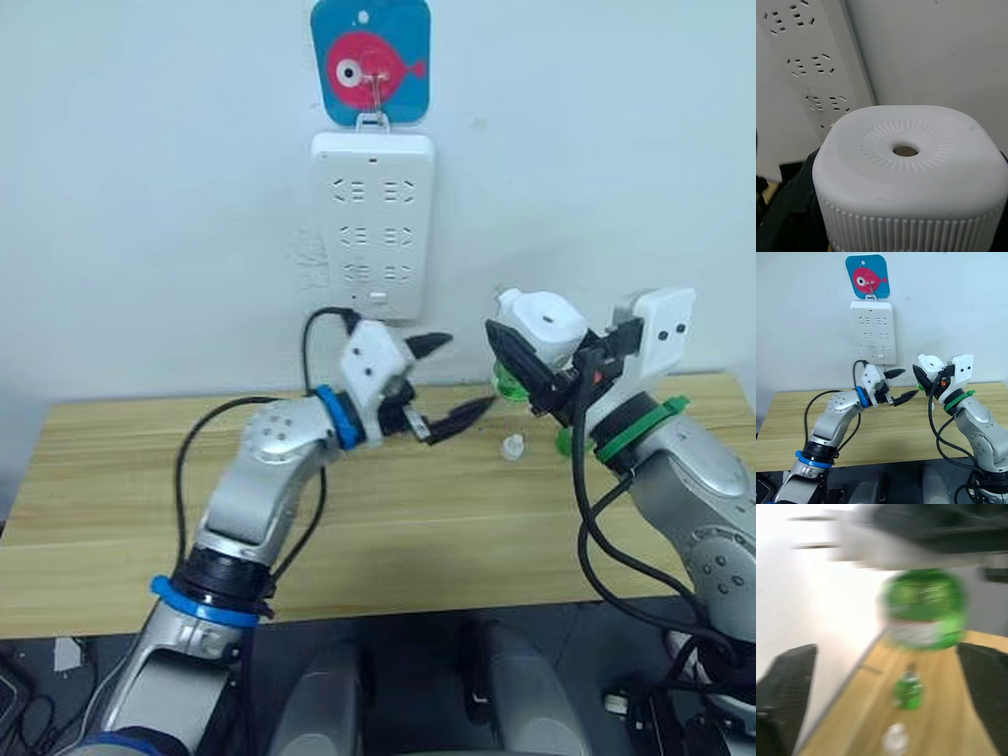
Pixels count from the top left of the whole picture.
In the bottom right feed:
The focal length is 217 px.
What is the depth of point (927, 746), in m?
0.260
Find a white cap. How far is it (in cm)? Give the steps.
Position in the image: (894, 740)
Opposite edges: (882, 740), (908, 740)
Size in the image = 908 - 882 = 26 px
Real size ≈ 3.3 cm
Depth = focal length × real size / size in the image = 217 × 3.3 / 26 = 27.5 cm
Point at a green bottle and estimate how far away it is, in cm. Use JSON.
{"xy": [924, 609], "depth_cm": 10.1}
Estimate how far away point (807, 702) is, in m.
0.082
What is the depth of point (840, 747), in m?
0.261
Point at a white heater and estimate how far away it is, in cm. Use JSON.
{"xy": [913, 550], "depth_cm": 7.6}
